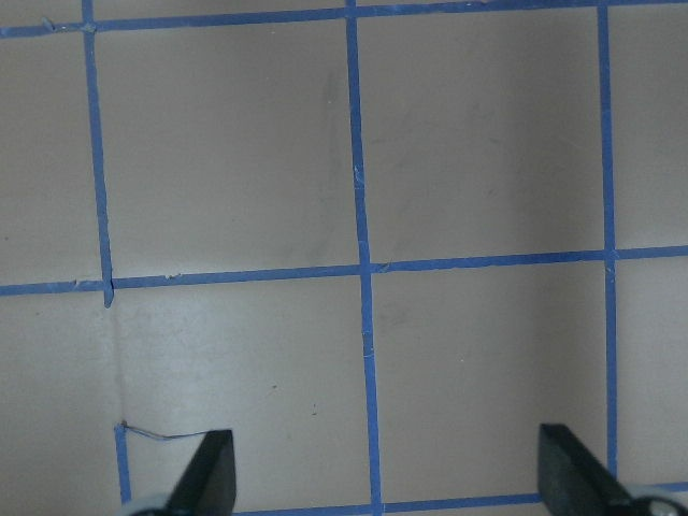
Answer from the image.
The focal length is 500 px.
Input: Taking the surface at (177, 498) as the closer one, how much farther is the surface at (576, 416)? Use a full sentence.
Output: The depth offset of the surface at (576, 416) relative to the surface at (177, 498) is 15.2 inches.
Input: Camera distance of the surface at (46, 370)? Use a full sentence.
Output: From where the picture was taken, the surface at (46, 370) is about 19.0 inches away.
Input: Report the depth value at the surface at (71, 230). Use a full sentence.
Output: By my estimate, the surface at (71, 230) is 18.6 inches from the camera.
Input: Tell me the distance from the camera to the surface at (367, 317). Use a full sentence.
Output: The surface at (367, 317) has a depth from the camera of 19.1 inches.
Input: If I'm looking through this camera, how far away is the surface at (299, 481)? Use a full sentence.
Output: The camera is separated from the surface at (299, 481) by 19.5 inches.
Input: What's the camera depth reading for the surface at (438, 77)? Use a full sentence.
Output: The camera is separated from the surface at (438, 77) by 18.5 inches.
